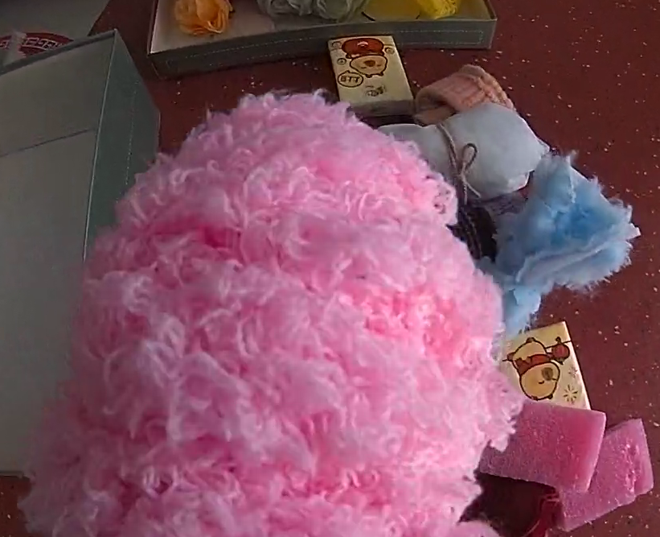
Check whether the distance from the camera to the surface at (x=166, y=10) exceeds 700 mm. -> no
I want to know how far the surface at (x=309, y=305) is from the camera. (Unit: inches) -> approx. 3.0 in
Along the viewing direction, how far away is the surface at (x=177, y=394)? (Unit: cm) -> approx. 6.8 cm
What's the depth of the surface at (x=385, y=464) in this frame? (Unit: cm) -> approx. 7.1 cm
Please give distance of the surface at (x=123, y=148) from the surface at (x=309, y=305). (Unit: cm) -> approx. 26.4 cm
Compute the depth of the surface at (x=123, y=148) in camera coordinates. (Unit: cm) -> approx. 29.1 cm
